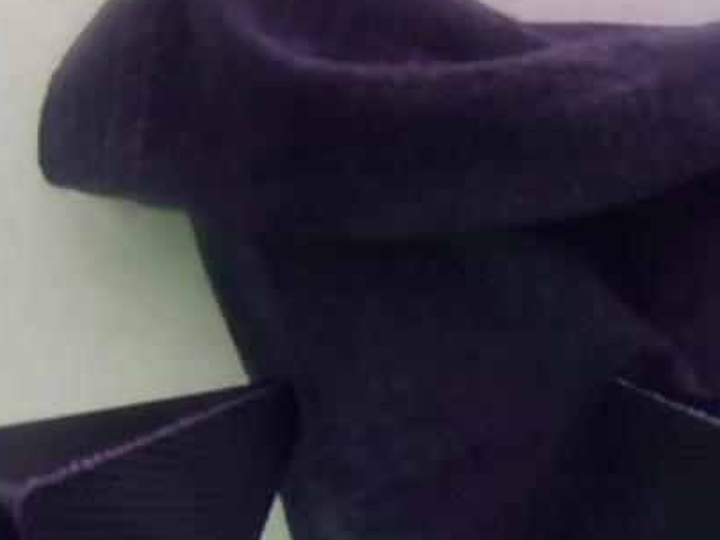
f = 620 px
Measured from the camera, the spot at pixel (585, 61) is 0.096 m away.
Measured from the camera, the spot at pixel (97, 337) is 0.120 m away.
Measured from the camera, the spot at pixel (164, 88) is 0.096 m away.
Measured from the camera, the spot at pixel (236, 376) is 0.122 m away.
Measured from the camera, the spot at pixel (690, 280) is 0.113 m away.
